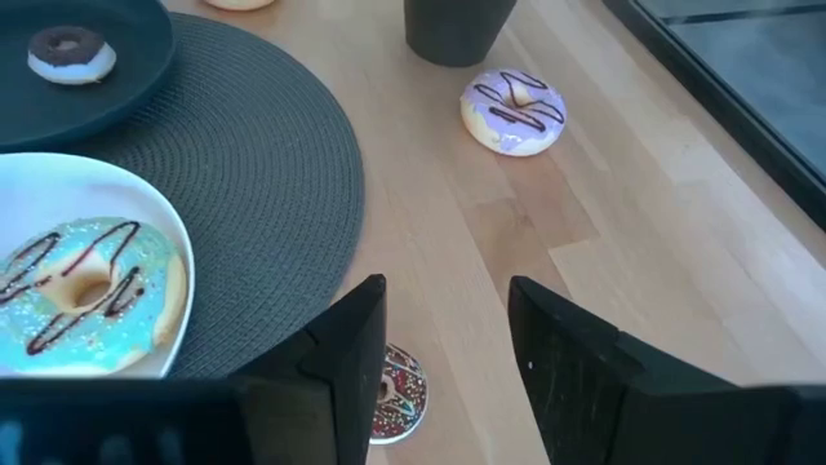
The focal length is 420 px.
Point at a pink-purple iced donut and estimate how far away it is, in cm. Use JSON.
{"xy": [515, 110], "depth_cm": 31.8}
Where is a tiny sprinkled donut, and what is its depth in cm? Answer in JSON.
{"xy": [395, 388], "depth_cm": 21.0}
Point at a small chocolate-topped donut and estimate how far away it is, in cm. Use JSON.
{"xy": [71, 52], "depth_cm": 29.2}
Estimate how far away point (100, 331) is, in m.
0.186
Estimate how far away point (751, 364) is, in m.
0.262
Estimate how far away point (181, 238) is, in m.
0.229
